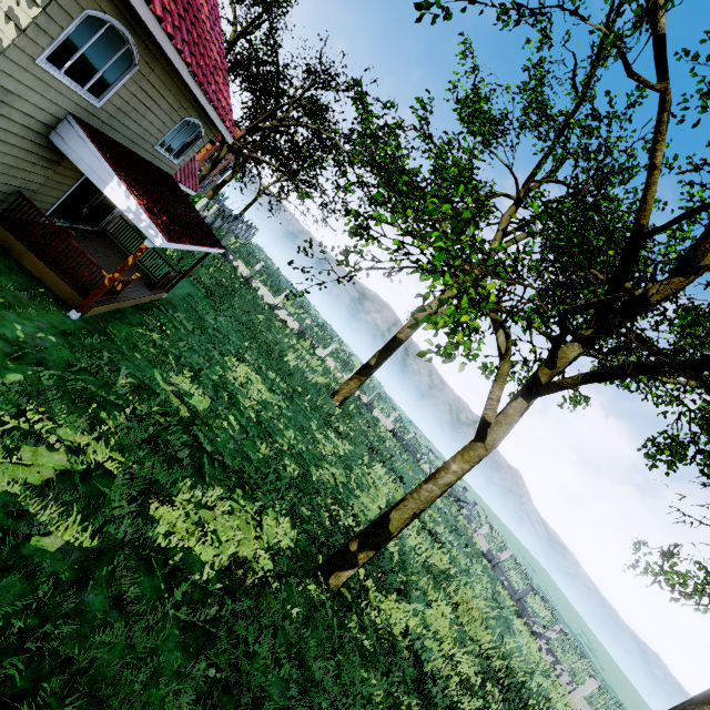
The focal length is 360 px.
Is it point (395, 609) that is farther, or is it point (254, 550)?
point (395, 609)

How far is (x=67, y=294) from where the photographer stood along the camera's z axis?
921 cm

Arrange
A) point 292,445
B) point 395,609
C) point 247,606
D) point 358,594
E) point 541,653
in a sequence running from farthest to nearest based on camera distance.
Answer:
point 541,653 > point 292,445 > point 395,609 > point 358,594 > point 247,606

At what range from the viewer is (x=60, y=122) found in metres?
7.91

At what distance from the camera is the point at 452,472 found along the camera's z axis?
399 inches

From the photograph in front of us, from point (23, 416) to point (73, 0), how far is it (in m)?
7.20

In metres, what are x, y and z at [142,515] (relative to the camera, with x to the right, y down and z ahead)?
(-3.86, 2.91, 6.45)

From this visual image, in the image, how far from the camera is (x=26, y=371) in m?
6.85

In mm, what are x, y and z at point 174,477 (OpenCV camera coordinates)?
(-3940, 2679, 7758)

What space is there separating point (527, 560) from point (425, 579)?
6652 centimetres

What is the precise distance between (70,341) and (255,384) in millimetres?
8079

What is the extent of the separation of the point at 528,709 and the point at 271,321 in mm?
25598

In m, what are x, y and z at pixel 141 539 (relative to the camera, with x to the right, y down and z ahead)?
(-3.81, 3.29, 6.33)

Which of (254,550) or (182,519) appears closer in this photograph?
(182,519)

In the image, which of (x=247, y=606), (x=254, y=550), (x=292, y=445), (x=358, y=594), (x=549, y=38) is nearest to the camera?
(x=247, y=606)

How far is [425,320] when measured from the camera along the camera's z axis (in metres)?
5.32

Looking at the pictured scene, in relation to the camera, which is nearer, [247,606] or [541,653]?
[247,606]

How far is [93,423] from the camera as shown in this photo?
23.9ft

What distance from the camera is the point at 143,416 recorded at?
861cm

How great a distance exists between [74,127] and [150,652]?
1040 centimetres

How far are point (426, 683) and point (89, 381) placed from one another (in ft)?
38.6

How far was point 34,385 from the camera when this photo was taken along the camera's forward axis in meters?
6.61

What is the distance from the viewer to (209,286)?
20156 millimetres
